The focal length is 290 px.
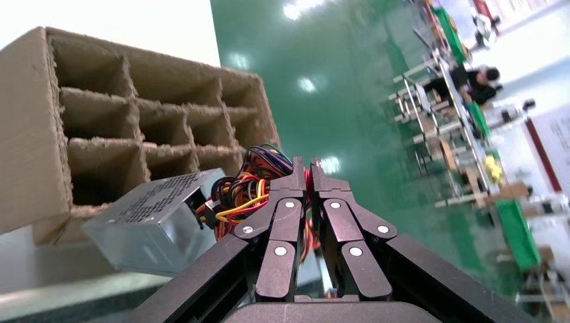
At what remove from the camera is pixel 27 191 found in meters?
0.346

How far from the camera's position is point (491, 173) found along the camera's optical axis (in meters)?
3.390

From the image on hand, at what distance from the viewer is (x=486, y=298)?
2.79 inches

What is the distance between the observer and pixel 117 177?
47.9 centimetres

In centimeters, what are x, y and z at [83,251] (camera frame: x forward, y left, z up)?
(52.8, 37.0, -15.7)

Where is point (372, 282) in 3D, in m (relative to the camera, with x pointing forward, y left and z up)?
(0.077, -0.022, -0.031)

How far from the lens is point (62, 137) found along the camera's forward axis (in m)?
0.353

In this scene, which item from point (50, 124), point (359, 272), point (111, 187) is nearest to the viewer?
point (359, 272)

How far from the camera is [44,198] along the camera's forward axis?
33.6cm

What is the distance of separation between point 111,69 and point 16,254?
13.14 inches

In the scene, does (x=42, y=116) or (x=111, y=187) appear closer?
(x=42, y=116)

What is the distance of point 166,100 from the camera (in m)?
0.587

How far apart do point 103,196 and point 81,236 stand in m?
0.093

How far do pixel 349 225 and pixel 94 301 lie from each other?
410mm

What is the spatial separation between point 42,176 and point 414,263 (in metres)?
0.412

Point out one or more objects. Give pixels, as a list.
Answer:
- power supply (155, 222)

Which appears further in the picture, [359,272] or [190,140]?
[190,140]

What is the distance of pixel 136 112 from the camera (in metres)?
0.447
